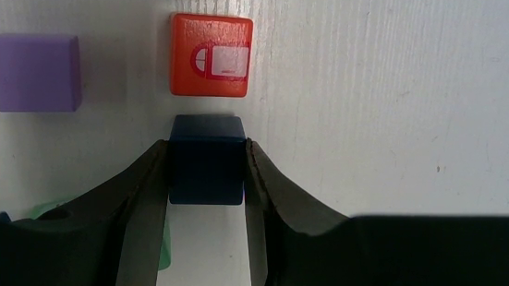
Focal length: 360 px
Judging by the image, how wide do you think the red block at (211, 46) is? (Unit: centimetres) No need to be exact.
My estimate is 3 cm.
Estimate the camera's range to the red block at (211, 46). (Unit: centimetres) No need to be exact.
Roughly 13 cm.
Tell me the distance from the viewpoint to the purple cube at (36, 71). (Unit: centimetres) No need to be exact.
14 cm.
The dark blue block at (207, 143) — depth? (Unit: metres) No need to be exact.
0.14 m.
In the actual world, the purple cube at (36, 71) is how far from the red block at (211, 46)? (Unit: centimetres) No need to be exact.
Estimated: 7 cm.
